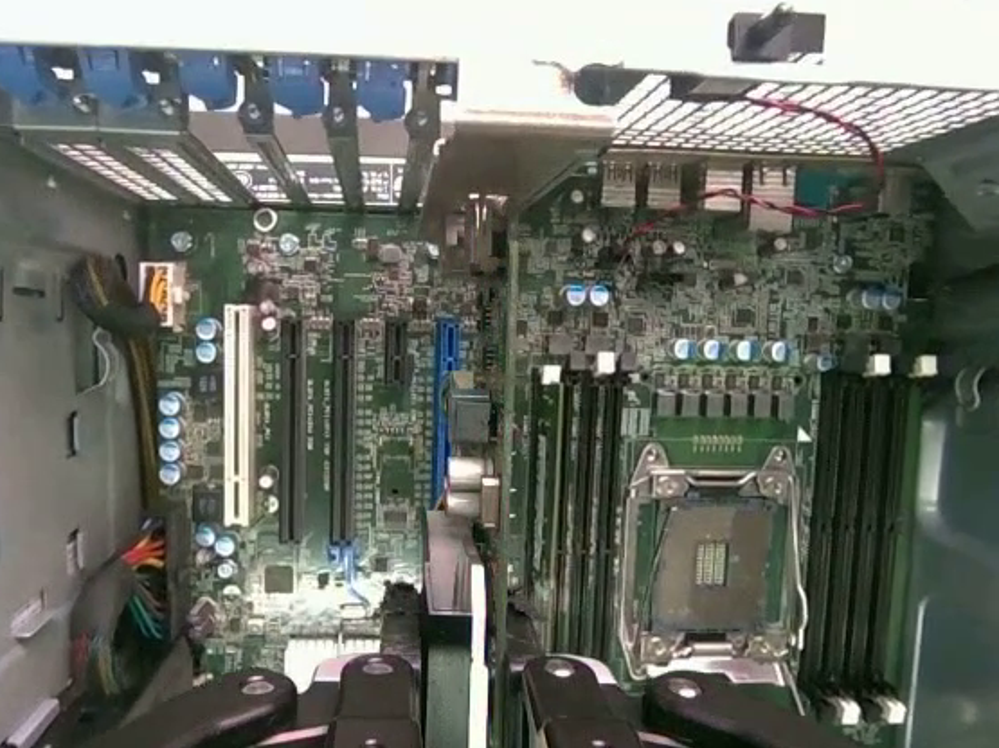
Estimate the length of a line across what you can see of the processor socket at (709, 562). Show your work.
Actual size ≈ 7.8 cm
Endpoints: (624, 562), (800, 564)
Size in pixels = √((800 - 624)² + (564 - 562)²) = 176 px
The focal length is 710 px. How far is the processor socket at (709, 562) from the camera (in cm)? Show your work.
Distance from the camera = focal length × actual size / size in pixels = 710 × 7.8 / 176 = 31.5 cm
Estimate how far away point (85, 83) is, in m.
0.157
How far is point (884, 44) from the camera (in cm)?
13.7
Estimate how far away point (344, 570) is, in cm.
29.0
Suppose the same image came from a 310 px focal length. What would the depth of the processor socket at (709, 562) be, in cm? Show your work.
Distance from the camera = focal length × actual size / size in pixels = 310 × 7.8 / 176 = 13.7 cm
